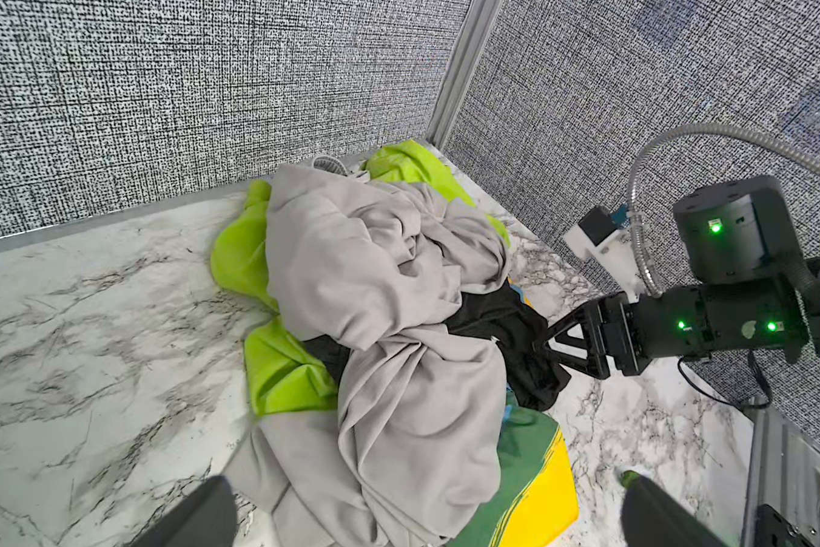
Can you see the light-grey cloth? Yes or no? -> yes
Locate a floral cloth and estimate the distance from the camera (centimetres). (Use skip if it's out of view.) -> skip
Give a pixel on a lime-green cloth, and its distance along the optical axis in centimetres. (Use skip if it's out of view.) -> (239, 258), 42.4 centimeters
